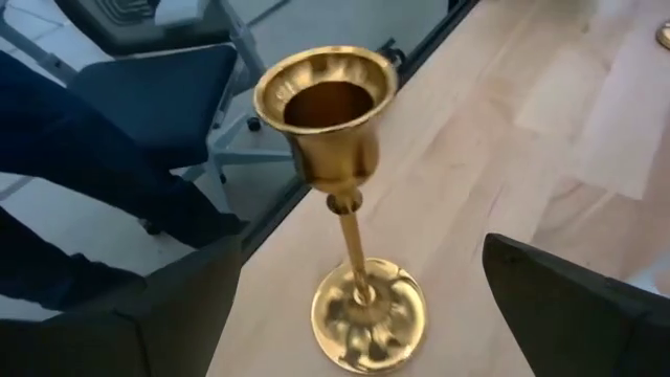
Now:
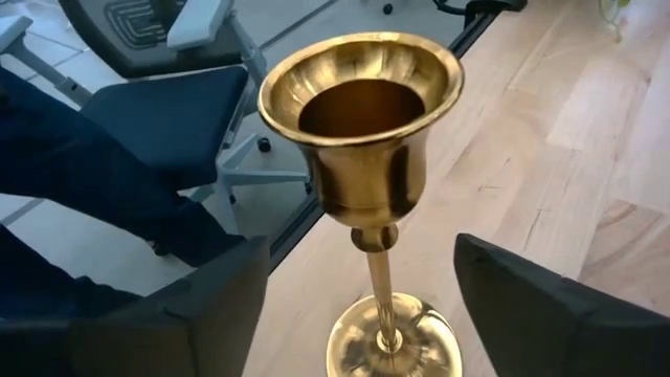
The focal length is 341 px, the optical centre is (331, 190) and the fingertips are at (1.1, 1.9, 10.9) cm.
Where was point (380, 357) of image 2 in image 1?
[357, 310]
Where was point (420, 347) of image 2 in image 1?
[391, 303]
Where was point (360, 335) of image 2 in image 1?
[340, 294]
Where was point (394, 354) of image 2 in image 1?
[368, 306]
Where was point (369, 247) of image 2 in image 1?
[341, 210]
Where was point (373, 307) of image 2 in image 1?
[350, 269]
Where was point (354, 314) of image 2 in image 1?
[335, 277]
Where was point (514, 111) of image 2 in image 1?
[486, 95]
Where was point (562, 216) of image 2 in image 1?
[521, 191]
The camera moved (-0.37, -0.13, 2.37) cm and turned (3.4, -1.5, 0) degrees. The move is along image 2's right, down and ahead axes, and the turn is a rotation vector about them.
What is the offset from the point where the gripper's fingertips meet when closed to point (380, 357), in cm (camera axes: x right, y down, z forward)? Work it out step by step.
Match in image 1: (357, 310)
Lens distortion: small, but the point shifts too little to triangulate reliably
Estimated depth ≈ 16.2 cm
Right of the camera = (x − centre x) × depth ÷ focal length = (380 − 331) × 16.2 ÷ 341 = 2.3 cm
Down from the camera = (y − centre y) × depth ÷ focal length = (357 − 190) × 16.2 ÷ 341 = 7.9 cm
Offset = (right, down, depth) − fingertips = (2.3, 7.9, 16.2) − (1.1, 1.9, 10.9) = (1.2, 6.0, 5.3) cm
Between the fingers? no
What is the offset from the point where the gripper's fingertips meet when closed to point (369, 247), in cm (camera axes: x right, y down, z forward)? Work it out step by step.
Match in image 1: (341, 210)
Lens distortion: small
Corrected for the turn = (341, 210) rotated by (-3.4, 1.5, 0) degrees = (350, 230)
Parallax in x = 350 − 369 = -19 px
Pixels from centre = 350 − 331 = 19 px
Depth = (focal length × move right − pixels from centre × move ahead) ÷ parallax = (341 × (-0.37) − 19 × 2.37) ÷ (-19) = (-126.17 − 45.03) ÷ (-19) = -171.2 ÷ (-19) = 9.0 cm
Right of the camera = (x − centre x) × depth ÷ focal length = (369 − 331) × 9.0 ÷ 341 = 1.0 cm
Down from the camera = (y − centre y) × depth ÷ focal length = (247 − 190) × 9.0 ÷ 341 = 1.5 cm
Offset = (right, down, depth) − fingertips = (1.0, 1.5, 9.0) − (1.1, 1.9, 10.9) = (-0.1, -0.4, -1.9) cm
Between the fingers? yes
